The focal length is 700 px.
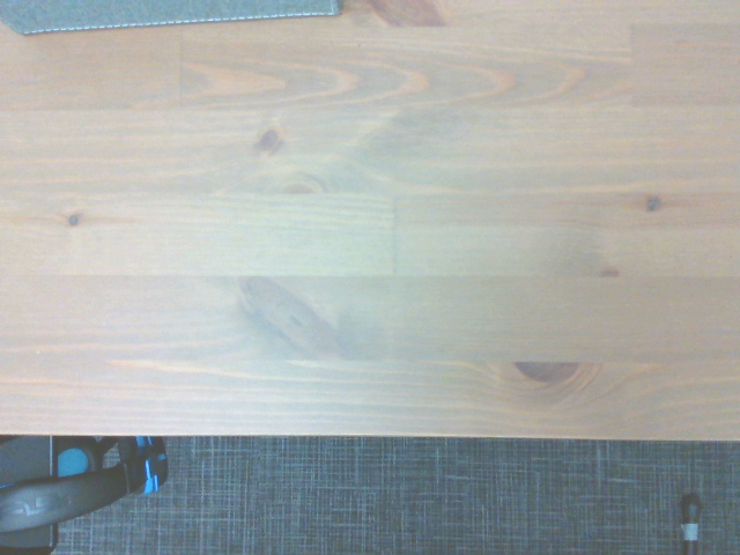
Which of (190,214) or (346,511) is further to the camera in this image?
(346,511)

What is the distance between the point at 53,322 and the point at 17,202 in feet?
0.230

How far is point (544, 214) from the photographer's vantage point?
1.269ft

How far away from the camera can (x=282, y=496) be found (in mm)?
1133

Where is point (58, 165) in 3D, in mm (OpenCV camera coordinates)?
(-176, -59, 398)

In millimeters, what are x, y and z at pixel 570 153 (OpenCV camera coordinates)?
(110, -65, 388)

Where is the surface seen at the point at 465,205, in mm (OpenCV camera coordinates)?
(52, -36, 389)

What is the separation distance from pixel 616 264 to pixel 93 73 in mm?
311

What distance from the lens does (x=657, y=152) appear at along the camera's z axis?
15.26 inches

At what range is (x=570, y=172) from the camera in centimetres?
38.8

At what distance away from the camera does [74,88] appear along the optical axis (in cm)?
40.0

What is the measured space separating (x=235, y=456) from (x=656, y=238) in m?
0.906

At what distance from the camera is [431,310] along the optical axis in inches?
15.18

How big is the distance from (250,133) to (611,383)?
241 mm

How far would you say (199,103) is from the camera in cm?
39.7

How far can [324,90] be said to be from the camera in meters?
0.396

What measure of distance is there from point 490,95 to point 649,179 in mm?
98

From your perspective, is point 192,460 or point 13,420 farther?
point 192,460

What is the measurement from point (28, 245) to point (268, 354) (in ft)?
0.486

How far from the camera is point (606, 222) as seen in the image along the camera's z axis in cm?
38.6

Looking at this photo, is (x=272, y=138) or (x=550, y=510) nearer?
(x=272, y=138)
